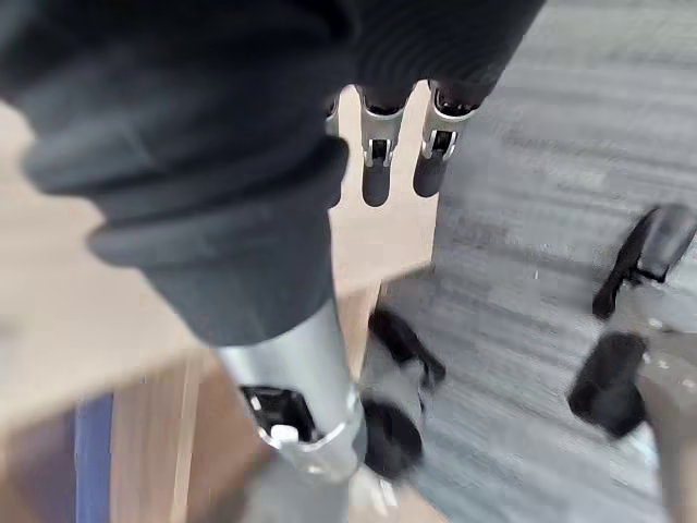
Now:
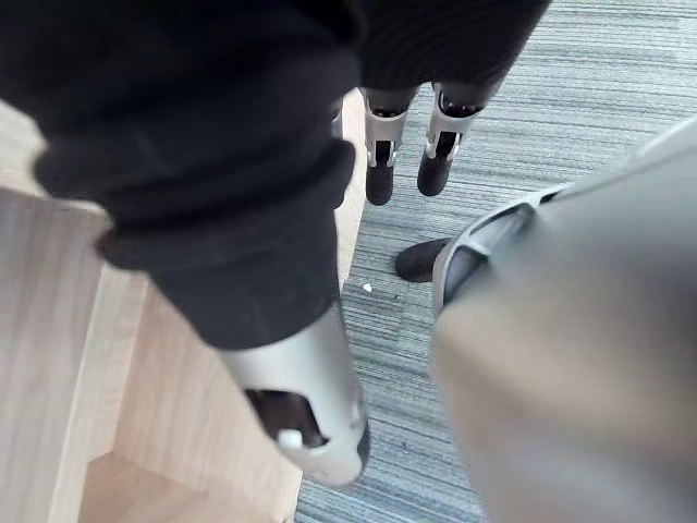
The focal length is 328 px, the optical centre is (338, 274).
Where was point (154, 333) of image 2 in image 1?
hidden
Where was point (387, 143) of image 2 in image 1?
on the gripper
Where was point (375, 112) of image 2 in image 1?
on the gripper
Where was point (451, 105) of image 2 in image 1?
on the gripper
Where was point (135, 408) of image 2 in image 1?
hidden
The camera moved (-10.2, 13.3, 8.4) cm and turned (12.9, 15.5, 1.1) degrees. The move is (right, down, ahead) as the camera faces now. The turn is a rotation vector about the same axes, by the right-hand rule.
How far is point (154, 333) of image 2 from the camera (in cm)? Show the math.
Same point in image 1: hidden, so can't triangulate
Depth by eye ≈ 60.8 cm
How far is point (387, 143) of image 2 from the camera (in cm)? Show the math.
Same point in image 1: it moves with the camera, so can't triangulate
Depth by eye ≈ 16.9 cm
